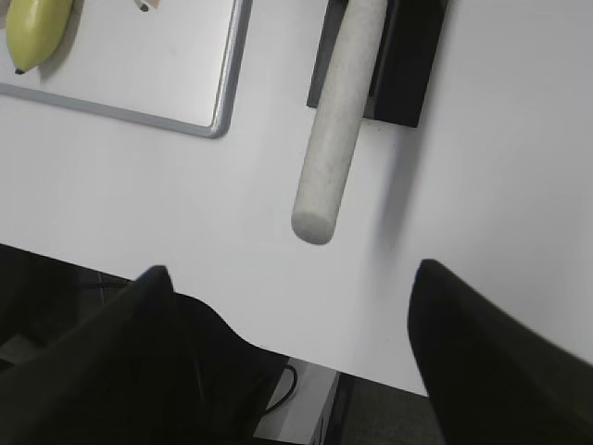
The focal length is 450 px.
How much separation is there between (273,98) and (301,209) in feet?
0.548

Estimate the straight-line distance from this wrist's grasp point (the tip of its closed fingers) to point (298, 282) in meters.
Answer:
0.217

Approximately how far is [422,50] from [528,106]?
0.255ft

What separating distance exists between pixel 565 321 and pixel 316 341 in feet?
0.557

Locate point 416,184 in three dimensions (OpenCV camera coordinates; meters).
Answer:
(0.082, -0.015, 0.314)

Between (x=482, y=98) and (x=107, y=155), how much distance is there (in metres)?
0.273

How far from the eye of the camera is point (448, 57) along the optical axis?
0.995 ft

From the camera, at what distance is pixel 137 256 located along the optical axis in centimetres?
35.5

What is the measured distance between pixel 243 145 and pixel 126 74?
0.101 m

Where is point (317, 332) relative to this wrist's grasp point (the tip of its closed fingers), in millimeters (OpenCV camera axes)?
(15, 69, 217)

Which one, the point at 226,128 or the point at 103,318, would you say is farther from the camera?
the point at 226,128

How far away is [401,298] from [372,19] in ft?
0.676

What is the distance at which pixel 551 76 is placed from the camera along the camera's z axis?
29.3 centimetres

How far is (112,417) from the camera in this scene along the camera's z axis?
0.273 ft

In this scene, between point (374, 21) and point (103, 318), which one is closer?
point (103, 318)

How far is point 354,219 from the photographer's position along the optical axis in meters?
0.324

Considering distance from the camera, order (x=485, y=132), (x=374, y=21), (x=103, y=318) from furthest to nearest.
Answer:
(x=485, y=132) > (x=374, y=21) > (x=103, y=318)

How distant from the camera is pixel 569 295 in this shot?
0.998ft

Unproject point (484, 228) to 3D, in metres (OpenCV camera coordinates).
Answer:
(0.126, 0.016, 0.309)

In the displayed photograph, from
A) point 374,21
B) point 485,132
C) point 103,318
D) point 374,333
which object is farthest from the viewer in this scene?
point 374,333

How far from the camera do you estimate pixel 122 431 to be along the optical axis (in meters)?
0.088

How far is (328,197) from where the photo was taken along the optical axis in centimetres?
17.8

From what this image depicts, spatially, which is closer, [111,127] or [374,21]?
[374,21]

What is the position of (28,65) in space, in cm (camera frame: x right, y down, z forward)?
(-19.3, -10.0, 32.7)

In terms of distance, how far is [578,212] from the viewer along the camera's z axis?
0.298 meters

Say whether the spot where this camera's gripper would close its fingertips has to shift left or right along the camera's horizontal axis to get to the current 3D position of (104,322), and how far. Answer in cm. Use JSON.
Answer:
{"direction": "left", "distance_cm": 3.6}

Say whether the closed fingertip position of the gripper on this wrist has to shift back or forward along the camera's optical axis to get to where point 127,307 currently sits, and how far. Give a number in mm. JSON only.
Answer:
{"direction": "back", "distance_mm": 27}
